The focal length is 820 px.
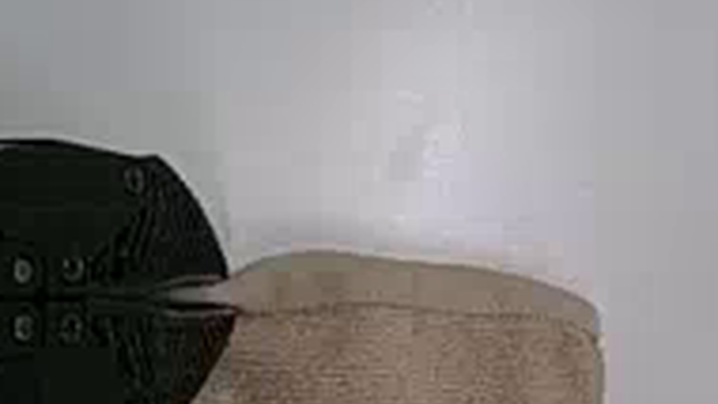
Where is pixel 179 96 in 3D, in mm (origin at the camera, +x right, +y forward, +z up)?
(-42, 210, 25)

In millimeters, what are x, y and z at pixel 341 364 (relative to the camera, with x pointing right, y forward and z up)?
(-4, 203, -40)

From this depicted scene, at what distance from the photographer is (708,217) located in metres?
0.31

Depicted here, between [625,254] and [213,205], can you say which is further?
[625,254]

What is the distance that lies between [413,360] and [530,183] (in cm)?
8.1

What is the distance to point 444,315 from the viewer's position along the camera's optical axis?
0.22 meters

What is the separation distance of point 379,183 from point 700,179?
0.503ft

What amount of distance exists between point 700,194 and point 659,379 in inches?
3.20

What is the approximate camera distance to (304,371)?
198 millimetres

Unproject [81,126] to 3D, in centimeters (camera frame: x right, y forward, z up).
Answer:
(-6.1, 19.6, 1.6)

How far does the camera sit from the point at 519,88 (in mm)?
271

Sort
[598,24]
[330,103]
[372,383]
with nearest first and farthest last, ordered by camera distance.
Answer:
[372,383] → [330,103] → [598,24]

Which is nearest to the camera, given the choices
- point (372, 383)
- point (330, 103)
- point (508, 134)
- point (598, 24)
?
point (372, 383)

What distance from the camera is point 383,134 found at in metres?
0.24

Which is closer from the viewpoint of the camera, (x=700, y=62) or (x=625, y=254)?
(x=625, y=254)

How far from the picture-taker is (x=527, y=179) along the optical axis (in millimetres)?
264

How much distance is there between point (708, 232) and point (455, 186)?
0.13 meters

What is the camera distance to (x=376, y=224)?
230 mm

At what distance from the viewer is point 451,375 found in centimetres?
22.1

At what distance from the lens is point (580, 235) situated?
0.889 ft

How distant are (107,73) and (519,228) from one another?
4.97 inches

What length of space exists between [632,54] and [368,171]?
0.445ft

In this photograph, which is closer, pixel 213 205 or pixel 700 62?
pixel 213 205
